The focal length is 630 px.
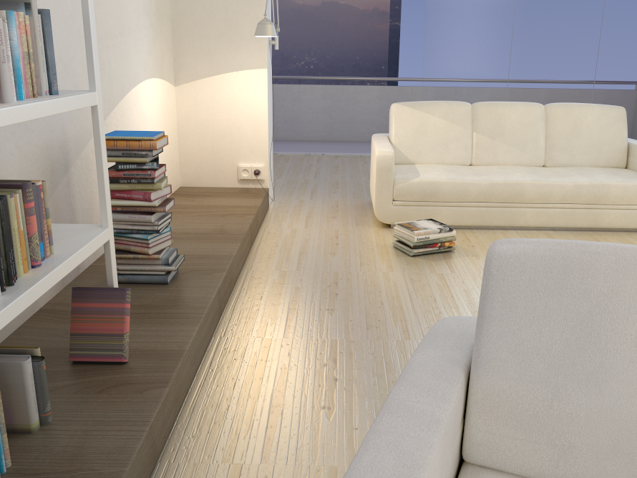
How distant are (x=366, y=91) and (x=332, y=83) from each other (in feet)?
16.4

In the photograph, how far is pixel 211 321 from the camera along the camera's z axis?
2809mm

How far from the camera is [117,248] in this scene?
302 centimetres

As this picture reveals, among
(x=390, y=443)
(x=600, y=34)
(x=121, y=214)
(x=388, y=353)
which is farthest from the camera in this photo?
(x=600, y=34)

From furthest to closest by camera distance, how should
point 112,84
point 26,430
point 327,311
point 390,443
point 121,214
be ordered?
point 112,84, point 327,311, point 121,214, point 26,430, point 390,443

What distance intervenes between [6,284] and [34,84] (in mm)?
570

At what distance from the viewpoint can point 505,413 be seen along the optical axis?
4.31ft

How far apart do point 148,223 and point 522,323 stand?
2.03m

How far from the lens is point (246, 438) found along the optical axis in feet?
6.92

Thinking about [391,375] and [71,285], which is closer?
[391,375]

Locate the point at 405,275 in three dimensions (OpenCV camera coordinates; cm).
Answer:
(50, 21, 363)

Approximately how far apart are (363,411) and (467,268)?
171cm

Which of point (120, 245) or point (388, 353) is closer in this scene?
point (388, 353)

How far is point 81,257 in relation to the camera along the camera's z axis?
2002 mm

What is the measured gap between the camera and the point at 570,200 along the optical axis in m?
4.47

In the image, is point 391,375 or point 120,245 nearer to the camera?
point 391,375

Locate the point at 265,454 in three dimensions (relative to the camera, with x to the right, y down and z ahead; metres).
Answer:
(-0.17, 0.68, 2.03)

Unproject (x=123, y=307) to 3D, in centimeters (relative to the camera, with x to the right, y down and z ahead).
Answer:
(-69, 24, 225)

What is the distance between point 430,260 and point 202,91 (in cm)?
226

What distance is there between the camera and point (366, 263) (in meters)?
3.82

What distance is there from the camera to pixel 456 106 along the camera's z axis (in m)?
4.97

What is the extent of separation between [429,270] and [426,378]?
2.42 m

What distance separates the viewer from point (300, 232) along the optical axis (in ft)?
14.6
